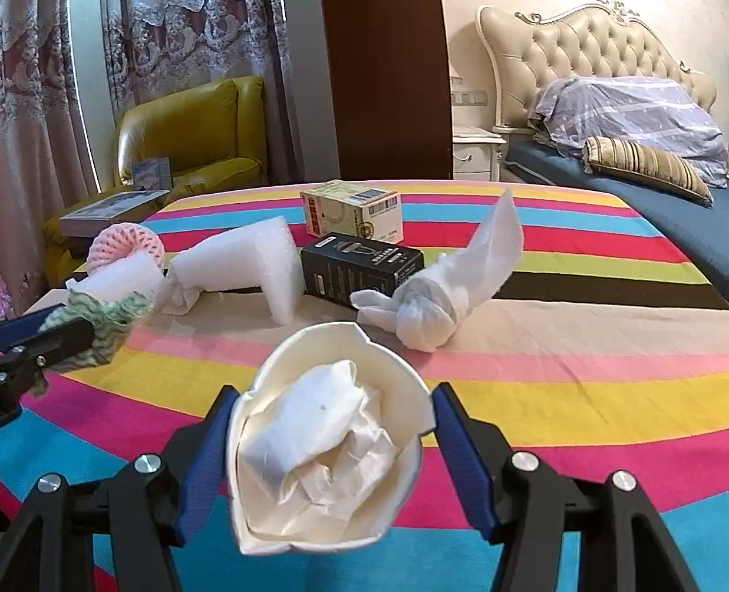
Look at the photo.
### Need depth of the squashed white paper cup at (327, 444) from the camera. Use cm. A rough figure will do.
9 cm.

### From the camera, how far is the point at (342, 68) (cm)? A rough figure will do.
70 cm.

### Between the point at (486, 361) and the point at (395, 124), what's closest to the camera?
The point at (486, 361).

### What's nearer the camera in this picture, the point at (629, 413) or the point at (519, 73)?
The point at (629, 413).

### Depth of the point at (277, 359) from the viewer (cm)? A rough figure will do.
12 cm.

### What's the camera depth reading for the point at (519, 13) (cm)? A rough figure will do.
142 cm.

